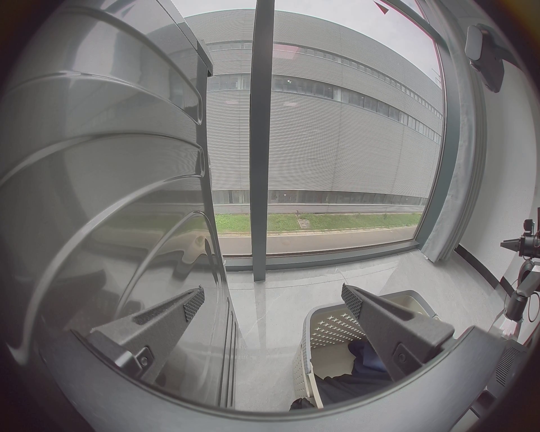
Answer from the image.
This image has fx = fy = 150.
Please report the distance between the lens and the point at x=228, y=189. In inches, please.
approx. 26 inches
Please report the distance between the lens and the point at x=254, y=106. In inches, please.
approx. 17 inches
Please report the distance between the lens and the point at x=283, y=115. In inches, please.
approx. 22 inches
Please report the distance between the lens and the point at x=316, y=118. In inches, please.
approx. 23 inches
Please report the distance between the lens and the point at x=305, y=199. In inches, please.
approx. 30 inches
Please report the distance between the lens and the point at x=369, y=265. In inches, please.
approx. 34 inches
